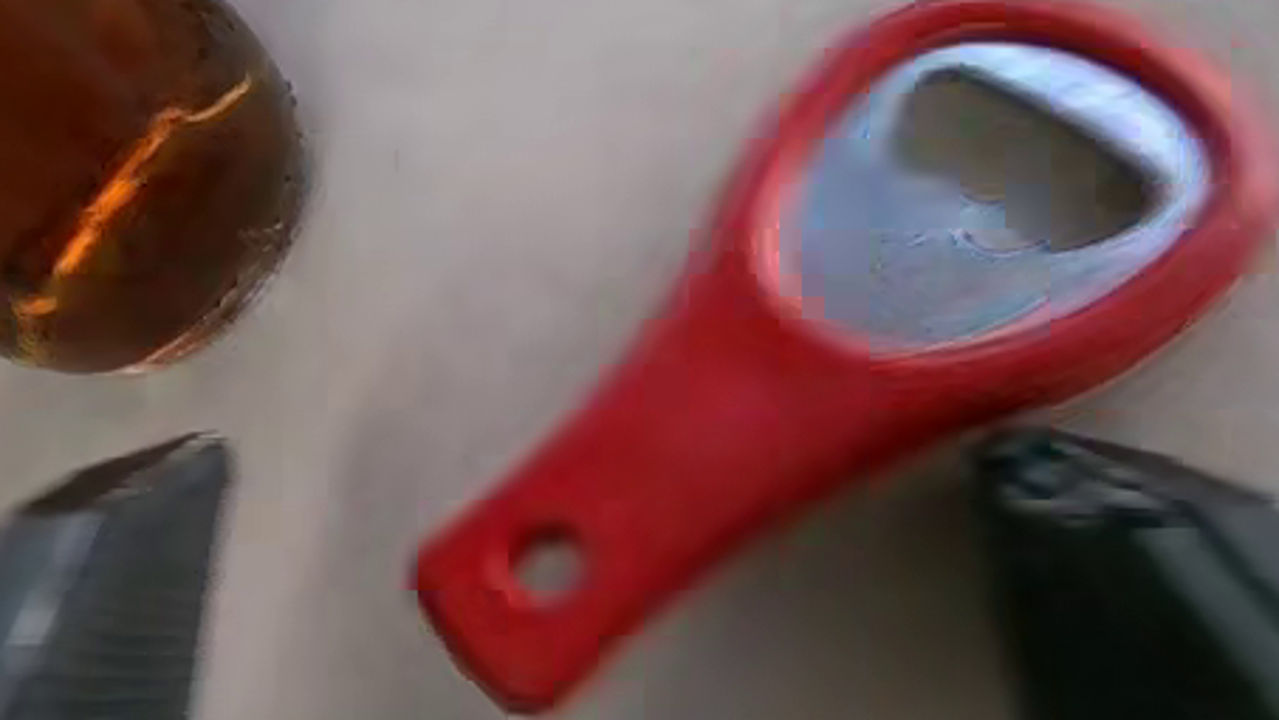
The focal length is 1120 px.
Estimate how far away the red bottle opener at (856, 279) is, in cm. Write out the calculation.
Physical span ≈ 7.6 cm
Edges: (484, 498), (1218, 68)
Span in the image = √((1218 − 484)² + (498 − 68)²) = 851 px
Distance from the camera = focal length × physical span ÷ span in the image = 1120 × 7.6 ÷ 851 = 10.0 cm
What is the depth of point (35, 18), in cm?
11.5
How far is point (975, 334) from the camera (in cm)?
9.4
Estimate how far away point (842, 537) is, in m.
0.098
